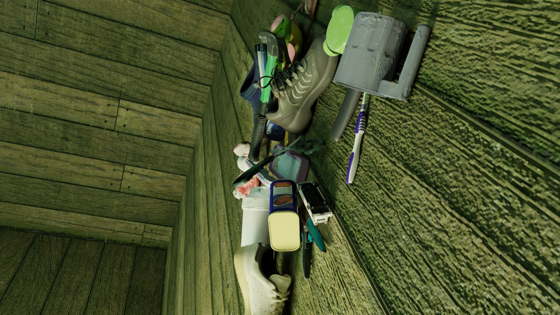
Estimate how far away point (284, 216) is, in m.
0.760
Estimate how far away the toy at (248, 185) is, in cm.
112.8
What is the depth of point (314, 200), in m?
0.719
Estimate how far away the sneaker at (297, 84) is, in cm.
84.5
